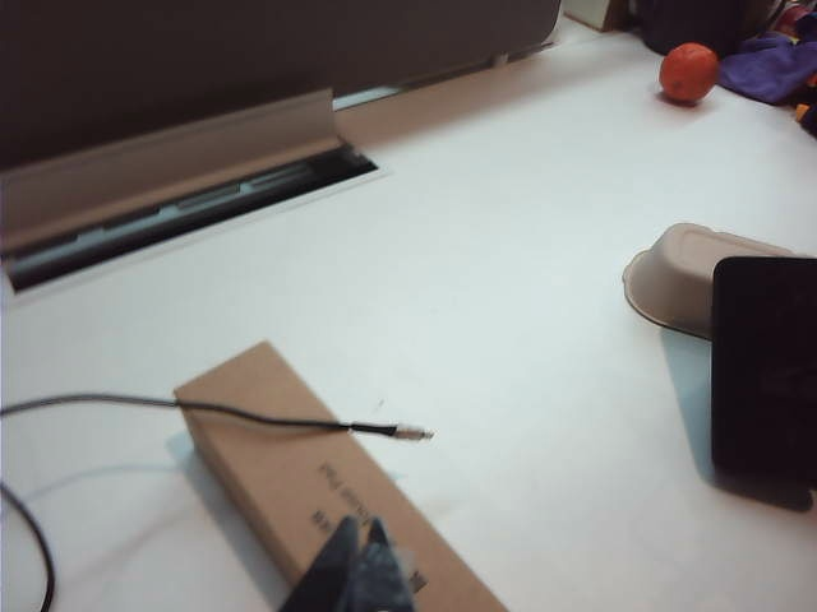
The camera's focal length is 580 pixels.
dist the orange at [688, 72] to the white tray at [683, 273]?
Around 45.0 cm, point to point.

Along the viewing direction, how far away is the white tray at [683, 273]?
Its depth is about 49.9 cm.

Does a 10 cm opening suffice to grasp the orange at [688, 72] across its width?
yes

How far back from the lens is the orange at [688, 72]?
The orange at [688, 72] sits about 80.4 cm away.

